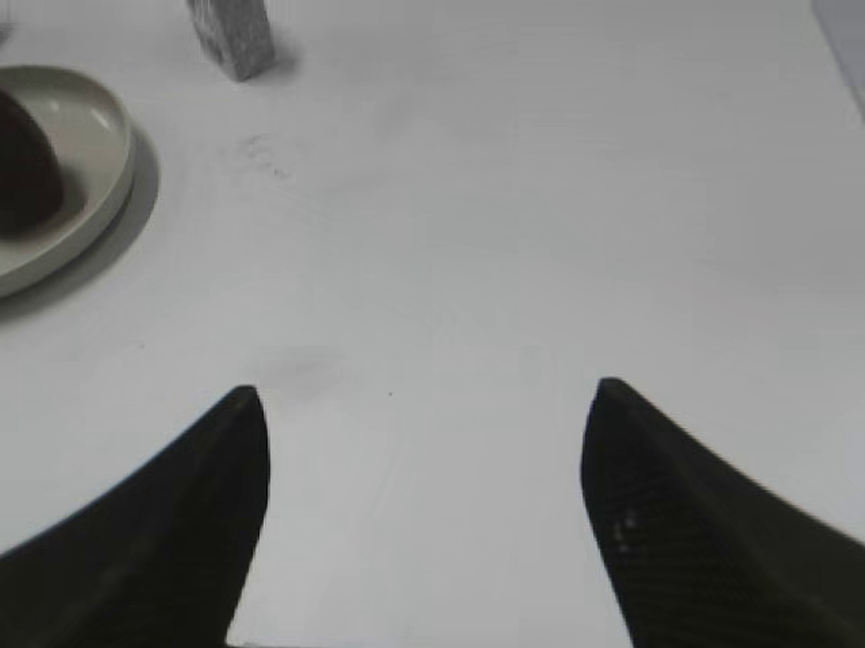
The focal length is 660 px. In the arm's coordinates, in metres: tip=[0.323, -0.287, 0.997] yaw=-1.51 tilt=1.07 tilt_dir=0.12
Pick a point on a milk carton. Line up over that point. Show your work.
Milk carton: pixel (231, 35)
Going straight down, the gripper lands at: (466, 631)
Gap right in the picture ≈ -0.143 m
Gap up in the picture ≈ 0.369 m
Picture right, in the arm's axes = (cos(yaw), sin(yaw)) = (cos(-1.51), sin(-1.51)) = (0.061, -0.998)
Picture up, in the arm's axes = (-sin(yaw), cos(yaw)) = (0.998, 0.061)
Move = gap right * picture right + gap up * picture up = -0.143 * (0.061, -0.998) + 0.369 * (0.998, 0.061) = (0.360, 0.165) m
Goal = tip + move = (0.323, -0.287) + (0.360, 0.165) = (0.683, -0.122) m
Distance to move = sqrt(0.360^2 + 0.165^2) = 0.396 m
Lined up before moving (within 0.02 m)? 0.396 >= 0.02, so no
